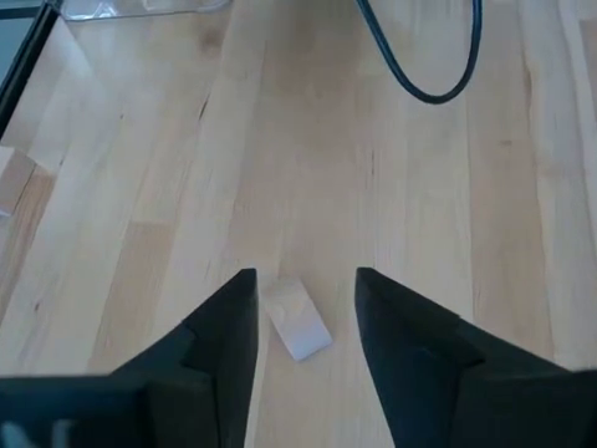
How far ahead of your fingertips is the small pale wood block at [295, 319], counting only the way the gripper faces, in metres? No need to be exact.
Approximately 0.14 metres.
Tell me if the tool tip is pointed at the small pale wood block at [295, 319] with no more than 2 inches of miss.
No.
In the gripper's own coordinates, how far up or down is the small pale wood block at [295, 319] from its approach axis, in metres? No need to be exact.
0.10 metres down.
